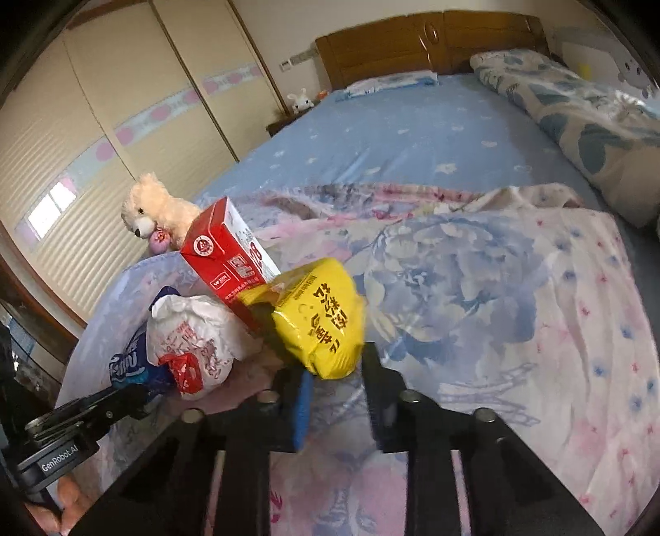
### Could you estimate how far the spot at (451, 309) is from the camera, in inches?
Approx. 5 in

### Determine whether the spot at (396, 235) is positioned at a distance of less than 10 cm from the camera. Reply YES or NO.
NO

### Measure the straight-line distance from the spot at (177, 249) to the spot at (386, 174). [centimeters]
Approx. 42 cm

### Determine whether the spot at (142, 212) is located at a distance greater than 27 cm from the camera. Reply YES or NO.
YES

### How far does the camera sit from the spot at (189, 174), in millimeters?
Approx. 1358 mm

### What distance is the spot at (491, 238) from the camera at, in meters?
Approx. 0.15 m

